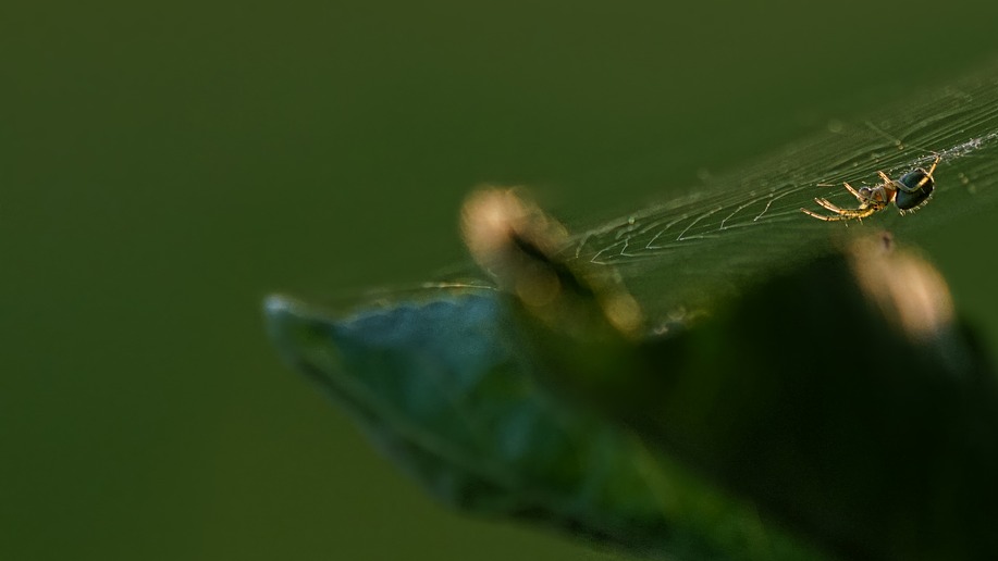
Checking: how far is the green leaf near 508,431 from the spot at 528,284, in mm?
roughly 18 millimeters

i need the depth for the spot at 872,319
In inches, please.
roughly 6.0 inches

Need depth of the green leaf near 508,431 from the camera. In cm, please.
roughly 15.5 centimeters

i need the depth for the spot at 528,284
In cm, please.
roughly 14.1 centimeters

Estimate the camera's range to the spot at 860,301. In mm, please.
roughly 151 millimeters

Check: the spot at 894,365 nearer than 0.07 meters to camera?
no

